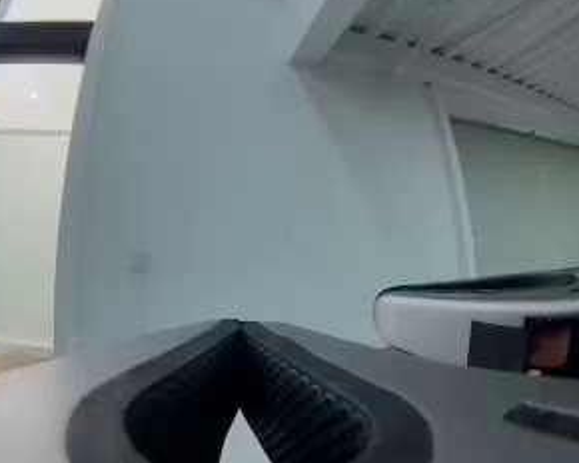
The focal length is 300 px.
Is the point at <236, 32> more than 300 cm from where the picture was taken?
No.
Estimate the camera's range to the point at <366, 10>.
Its depth is about 155 cm.
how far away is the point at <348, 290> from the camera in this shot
Roughly 158 cm.
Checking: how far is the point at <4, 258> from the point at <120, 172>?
I'd say 88 cm.
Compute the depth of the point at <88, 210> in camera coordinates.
That's 115 cm.
